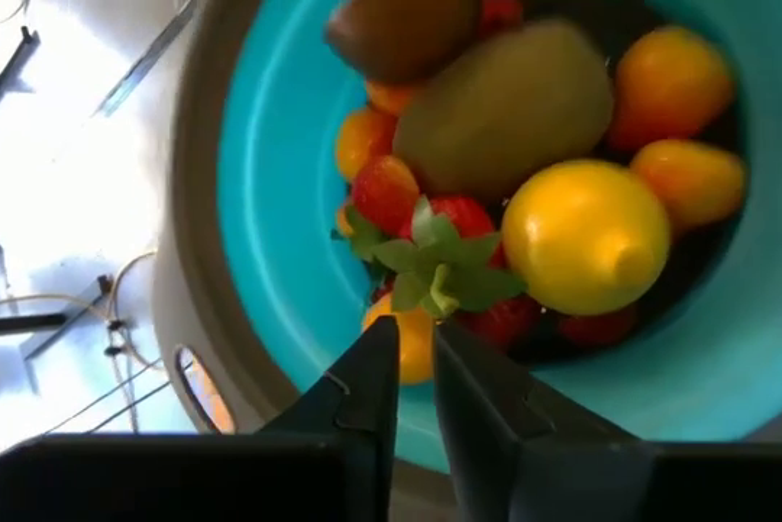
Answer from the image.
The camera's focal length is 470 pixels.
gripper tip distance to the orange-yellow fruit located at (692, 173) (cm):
9.4
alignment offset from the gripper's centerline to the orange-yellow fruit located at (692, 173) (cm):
right: 8.0; up: 3.5
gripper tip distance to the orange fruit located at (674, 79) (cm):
10.6
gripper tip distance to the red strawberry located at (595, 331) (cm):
6.9
